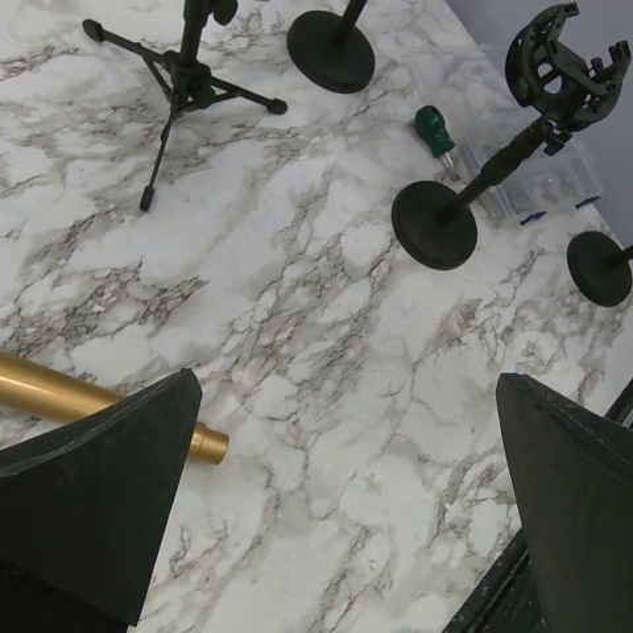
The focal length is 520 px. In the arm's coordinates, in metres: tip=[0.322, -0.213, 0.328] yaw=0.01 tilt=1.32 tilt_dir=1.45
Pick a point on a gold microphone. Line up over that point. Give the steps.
Gold microphone: at (40, 389)
Where the gripper would land: (196, 489)
Offset right in the picture ≈ -0.115 m
Offset up in the picture ≈ 0.056 m
Picture right, in the arm's axes = (cos(yaw), sin(yaw)) = (cos(0.01), sin(0.01)) = (1.000, 0.010)
Picture up, in the arm's axes = (-sin(yaw), cos(yaw)) = (-0.010, 1.000)
Move = offset right * picture right + offset up * picture up = -0.115 * (1.000, 0.010) + 0.056 * (-0.010, 1.000) = (-0.116, 0.055) m
Goal = tip + move = (0.322, -0.213) + (-0.116, 0.055) = (0.206, -0.158) m
Length of the move = sqrt((-0.116)^2 + 0.055^2) = 0.128 m
Lined up before moving (within 0.02 m)? 0.128 >= 0.02, so no
